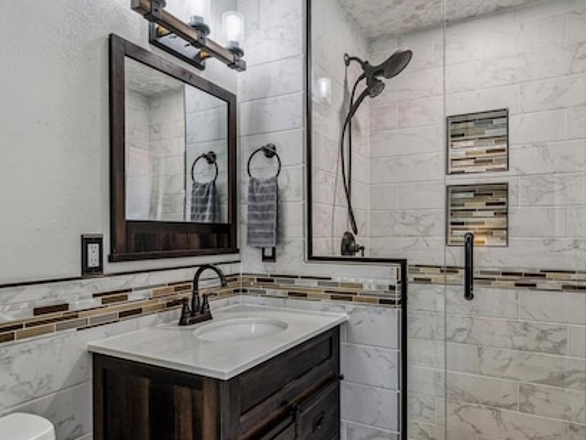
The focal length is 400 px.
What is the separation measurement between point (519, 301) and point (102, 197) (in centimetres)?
200

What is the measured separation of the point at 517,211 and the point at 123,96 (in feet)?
6.22

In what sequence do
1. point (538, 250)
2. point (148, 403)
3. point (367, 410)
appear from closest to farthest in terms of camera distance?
point (148, 403) → point (367, 410) → point (538, 250)

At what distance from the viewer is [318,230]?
1931mm

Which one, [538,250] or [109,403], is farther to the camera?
[538,250]

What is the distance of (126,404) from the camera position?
47.9 inches

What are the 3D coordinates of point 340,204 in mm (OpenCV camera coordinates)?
(244, -76, 2079)

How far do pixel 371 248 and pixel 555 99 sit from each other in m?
1.17

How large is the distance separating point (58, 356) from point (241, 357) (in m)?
0.56

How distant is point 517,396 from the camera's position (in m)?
2.04

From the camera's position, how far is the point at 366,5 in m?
2.08

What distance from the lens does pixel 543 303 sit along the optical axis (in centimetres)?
201

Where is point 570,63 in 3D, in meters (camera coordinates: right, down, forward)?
(1.36, -0.76, 2.01)

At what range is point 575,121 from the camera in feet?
6.51

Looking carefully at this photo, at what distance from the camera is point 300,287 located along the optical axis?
186 cm

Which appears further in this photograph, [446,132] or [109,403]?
[446,132]

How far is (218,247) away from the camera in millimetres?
1869

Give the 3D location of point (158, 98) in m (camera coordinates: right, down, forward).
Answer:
(-0.52, -0.46, 1.58)

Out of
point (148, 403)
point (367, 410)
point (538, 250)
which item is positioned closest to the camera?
point (148, 403)

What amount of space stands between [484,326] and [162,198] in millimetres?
1733

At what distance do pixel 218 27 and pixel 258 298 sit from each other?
1.30 meters

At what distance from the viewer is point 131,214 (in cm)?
146

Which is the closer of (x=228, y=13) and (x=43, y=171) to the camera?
(x=43, y=171)
